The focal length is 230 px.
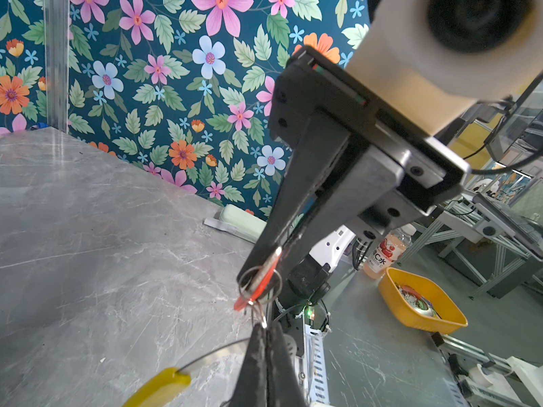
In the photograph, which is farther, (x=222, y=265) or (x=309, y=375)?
(x=222, y=265)

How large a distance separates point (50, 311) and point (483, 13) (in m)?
0.484

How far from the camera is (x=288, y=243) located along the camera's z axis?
102 millimetres

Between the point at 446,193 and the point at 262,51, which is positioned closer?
the point at 446,193

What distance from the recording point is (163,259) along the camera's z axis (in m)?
0.465

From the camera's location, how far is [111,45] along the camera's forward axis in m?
0.589

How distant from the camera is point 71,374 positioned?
280 mm

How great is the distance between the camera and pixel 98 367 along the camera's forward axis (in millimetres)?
296

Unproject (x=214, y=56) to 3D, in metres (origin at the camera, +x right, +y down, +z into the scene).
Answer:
(-0.147, -0.351, 0.585)

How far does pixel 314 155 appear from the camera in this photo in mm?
104

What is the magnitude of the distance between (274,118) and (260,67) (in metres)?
0.532

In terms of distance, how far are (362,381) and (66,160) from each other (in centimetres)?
81.7

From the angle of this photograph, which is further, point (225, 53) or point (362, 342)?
point (225, 53)

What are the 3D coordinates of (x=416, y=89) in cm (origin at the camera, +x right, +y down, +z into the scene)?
(5.9, -4.4, 9.4)

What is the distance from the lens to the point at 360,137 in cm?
10.5

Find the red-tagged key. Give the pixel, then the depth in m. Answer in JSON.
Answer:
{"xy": [260, 285], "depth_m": 0.095}

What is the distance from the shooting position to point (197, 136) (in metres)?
0.681

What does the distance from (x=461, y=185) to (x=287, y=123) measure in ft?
0.300
